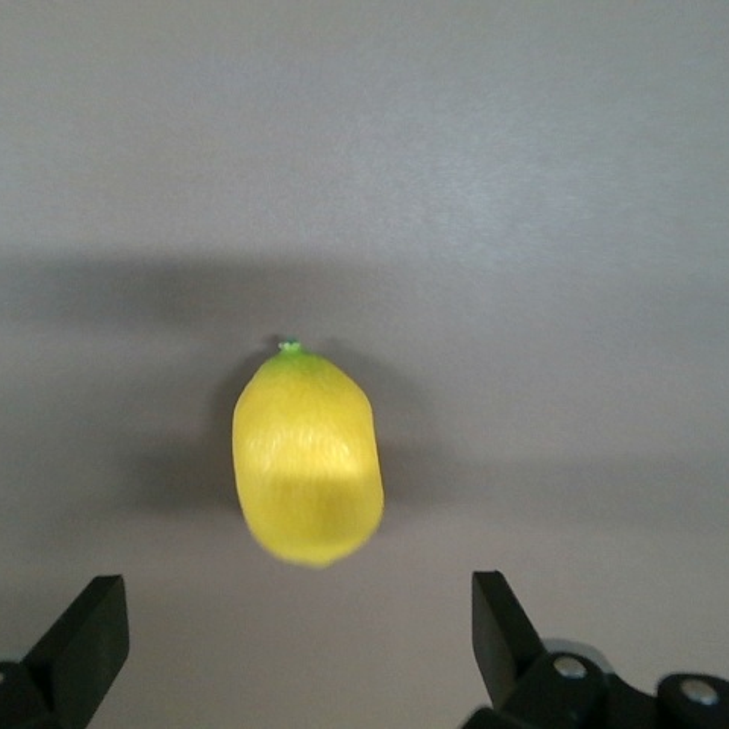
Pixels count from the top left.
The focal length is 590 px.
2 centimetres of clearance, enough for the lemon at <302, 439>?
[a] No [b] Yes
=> a
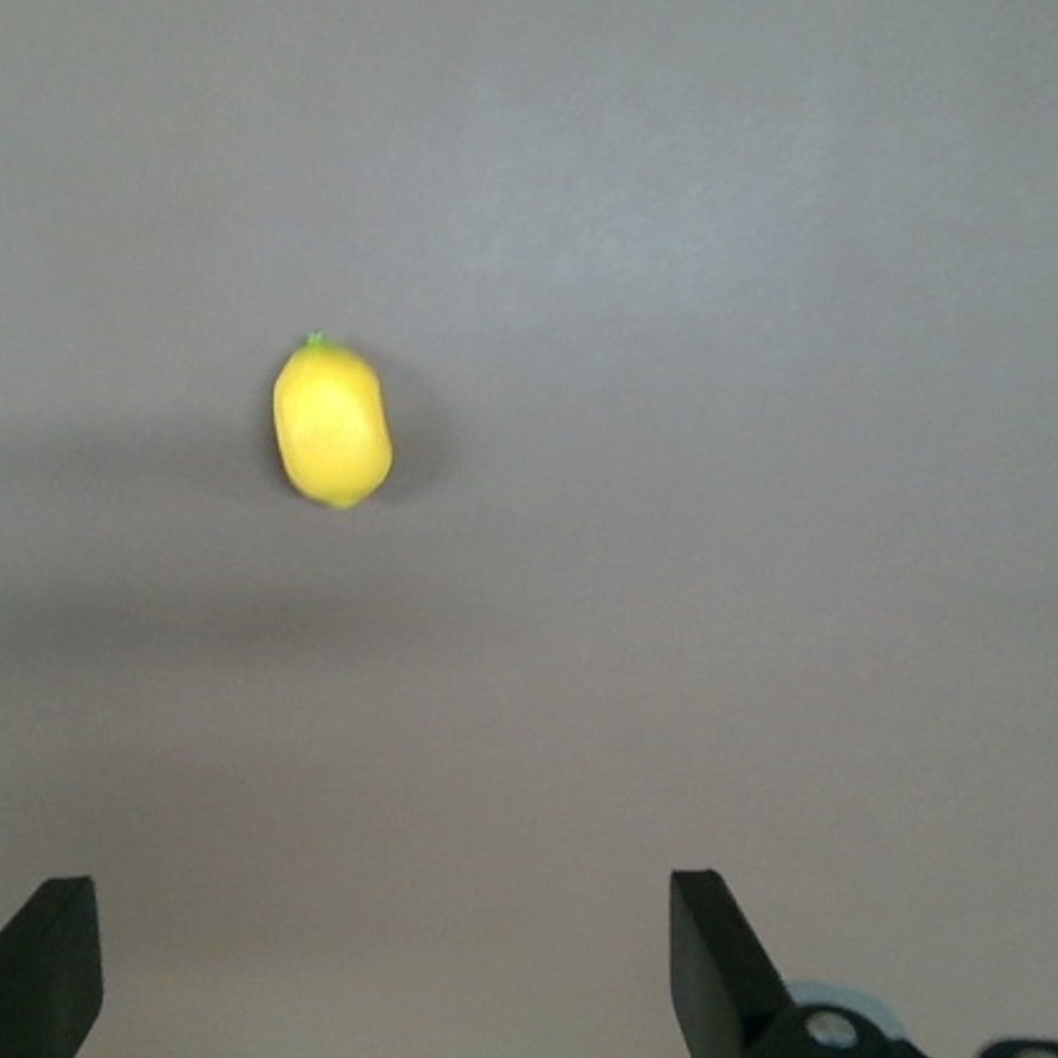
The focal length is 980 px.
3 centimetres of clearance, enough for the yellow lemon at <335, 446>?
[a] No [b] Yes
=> a
